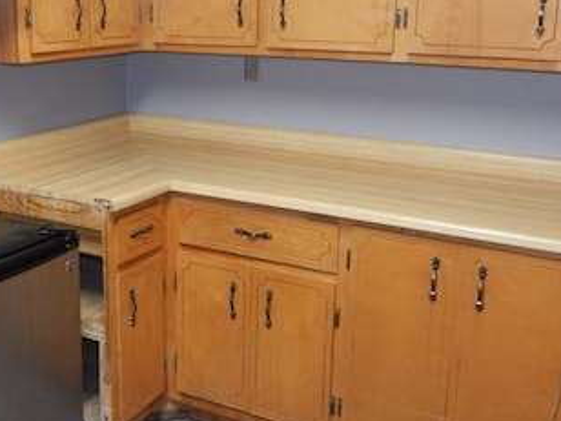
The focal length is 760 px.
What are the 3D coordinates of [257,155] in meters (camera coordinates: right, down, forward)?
(-0.10, -0.22, 3.06)

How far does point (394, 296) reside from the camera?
2.45 meters

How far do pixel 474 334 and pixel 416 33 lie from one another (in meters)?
0.96

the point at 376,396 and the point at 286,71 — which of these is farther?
the point at 286,71

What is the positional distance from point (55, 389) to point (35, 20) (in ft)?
3.80

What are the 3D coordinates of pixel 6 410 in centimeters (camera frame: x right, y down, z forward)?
(-77, 56, 208)

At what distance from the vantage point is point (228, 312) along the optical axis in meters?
2.70

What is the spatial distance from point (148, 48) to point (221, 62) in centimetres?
40

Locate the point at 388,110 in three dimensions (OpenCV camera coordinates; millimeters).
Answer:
(401, -380, 2918)

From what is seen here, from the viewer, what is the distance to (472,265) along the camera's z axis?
91.4 inches

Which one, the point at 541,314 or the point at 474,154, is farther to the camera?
the point at 474,154

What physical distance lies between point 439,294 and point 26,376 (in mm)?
1250

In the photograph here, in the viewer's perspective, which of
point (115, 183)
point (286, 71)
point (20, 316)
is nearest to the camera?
point (20, 316)

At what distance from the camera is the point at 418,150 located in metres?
2.88

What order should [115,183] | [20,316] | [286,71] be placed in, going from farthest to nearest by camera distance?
[286,71]
[115,183]
[20,316]

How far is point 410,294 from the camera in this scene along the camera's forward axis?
2.43 m

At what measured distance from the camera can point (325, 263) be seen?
99.1 inches

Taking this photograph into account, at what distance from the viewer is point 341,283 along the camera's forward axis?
252 cm

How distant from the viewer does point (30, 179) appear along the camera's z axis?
2561mm

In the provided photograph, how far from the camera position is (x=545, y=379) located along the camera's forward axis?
2.32 metres

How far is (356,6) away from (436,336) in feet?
3.60

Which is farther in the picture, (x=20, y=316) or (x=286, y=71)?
(x=286, y=71)

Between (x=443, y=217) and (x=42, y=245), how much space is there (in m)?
1.18
